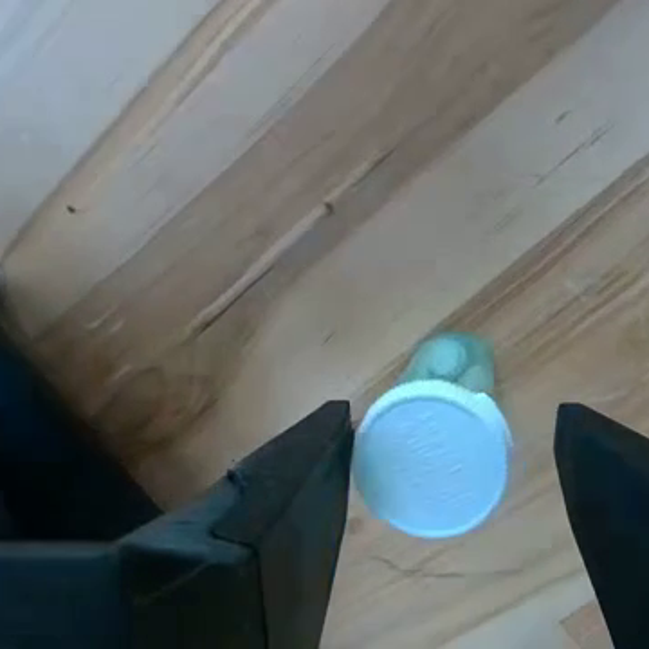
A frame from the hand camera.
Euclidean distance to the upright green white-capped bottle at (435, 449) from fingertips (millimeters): 14
